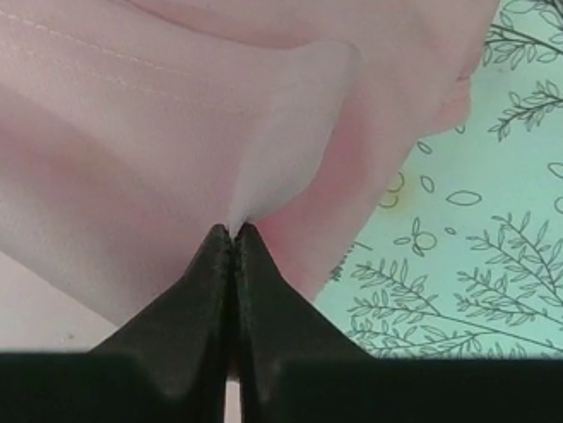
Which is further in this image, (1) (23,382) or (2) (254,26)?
(2) (254,26)

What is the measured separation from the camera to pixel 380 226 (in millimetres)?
224

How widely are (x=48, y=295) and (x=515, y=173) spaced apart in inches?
6.38

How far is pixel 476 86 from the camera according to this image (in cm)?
20.7

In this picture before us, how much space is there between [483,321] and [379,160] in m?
0.074

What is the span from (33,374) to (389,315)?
210 mm

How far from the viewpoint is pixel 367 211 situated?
209mm

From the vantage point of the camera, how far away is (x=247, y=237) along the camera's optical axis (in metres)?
0.135

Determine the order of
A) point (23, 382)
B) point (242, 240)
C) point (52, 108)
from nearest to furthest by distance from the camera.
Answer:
1. point (23, 382)
2. point (242, 240)
3. point (52, 108)

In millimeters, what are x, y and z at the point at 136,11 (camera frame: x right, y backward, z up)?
(-43, -191, 59)

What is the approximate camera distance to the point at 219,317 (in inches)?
3.75

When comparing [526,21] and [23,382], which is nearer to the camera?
[23,382]

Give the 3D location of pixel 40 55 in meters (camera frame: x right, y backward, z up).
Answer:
(-0.071, -0.191, 0.046)

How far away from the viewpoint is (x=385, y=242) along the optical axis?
226mm

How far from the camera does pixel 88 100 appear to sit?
0.191 meters

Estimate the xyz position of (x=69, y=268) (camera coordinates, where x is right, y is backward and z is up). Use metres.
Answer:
(-0.054, -0.170, -0.014)

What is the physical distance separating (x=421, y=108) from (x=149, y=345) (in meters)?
0.138

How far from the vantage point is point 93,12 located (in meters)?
0.190

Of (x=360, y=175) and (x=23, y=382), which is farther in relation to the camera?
(x=360, y=175)

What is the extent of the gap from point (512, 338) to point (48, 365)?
22.6 centimetres

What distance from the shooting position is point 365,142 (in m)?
0.198

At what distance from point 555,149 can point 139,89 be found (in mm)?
130

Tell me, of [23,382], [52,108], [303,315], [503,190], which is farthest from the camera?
[503,190]
